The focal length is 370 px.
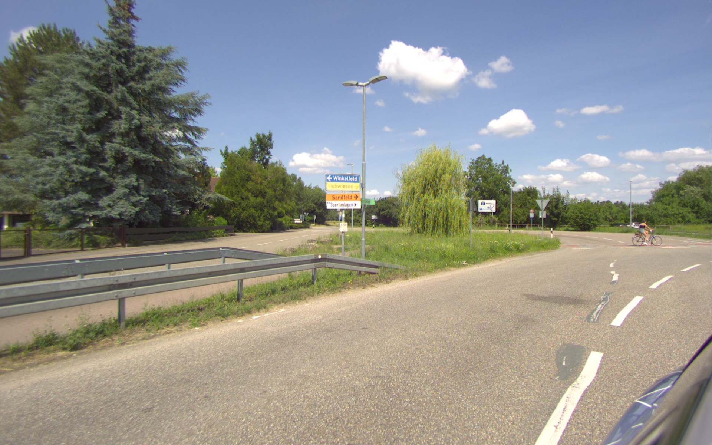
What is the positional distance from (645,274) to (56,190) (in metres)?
25.5

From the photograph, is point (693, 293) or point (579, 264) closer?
point (693, 293)

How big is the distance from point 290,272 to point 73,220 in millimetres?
19136

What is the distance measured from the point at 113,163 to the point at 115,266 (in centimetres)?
1537

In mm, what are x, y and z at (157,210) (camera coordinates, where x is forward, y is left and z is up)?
(21569, 11334, 431)

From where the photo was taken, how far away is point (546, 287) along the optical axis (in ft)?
28.1

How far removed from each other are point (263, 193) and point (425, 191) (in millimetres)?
19372

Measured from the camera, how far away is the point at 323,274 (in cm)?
896

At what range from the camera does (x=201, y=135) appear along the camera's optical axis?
3345 cm

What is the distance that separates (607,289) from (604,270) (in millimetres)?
3964

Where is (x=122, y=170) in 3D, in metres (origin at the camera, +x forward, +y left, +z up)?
(20.33, 12.63, 2.57)

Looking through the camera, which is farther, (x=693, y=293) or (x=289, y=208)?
(x=289, y=208)

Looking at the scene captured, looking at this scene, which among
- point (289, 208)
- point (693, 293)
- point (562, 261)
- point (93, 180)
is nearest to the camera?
point (693, 293)

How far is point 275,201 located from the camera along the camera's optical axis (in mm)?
44763

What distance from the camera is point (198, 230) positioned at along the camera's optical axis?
3082 cm

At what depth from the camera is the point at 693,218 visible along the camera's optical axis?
73734mm

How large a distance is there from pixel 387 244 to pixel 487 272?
609 centimetres

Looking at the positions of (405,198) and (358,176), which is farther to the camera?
(405,198)

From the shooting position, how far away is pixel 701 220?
2881 inches

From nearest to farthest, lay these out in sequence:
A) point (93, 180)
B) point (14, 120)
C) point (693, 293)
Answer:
1. point (693, 293)
2. point (93, 180)
3. point (14, 120)

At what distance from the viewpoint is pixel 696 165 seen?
79.8m

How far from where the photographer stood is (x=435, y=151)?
117 feet

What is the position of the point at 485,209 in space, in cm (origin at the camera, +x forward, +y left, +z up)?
(6534, -2377, 148)
